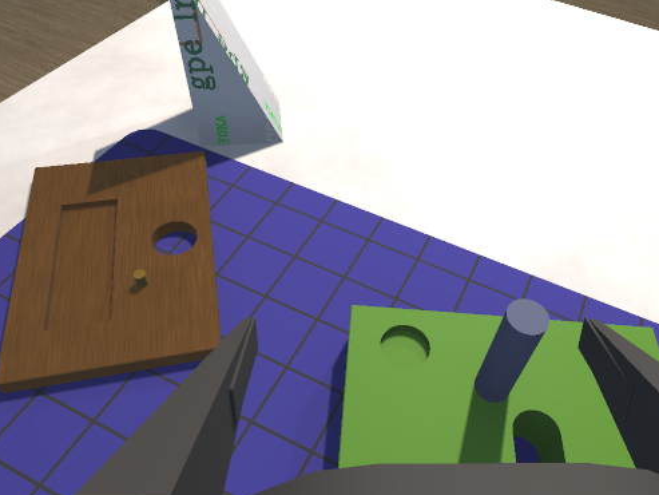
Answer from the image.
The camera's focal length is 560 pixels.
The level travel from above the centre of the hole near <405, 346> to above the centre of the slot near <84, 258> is 19 cm.
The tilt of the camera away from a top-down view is 40 degrees.
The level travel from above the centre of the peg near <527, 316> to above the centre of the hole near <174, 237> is 20 cm.
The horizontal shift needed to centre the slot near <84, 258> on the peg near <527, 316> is 23 cm.
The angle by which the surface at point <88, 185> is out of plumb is 90 degrees.
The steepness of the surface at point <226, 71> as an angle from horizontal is 90 degrees.
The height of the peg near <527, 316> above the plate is 6 cm.
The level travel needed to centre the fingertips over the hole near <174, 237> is 18 cm.
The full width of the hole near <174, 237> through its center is 3 cm.
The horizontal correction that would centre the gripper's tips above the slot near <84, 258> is 20 cm.
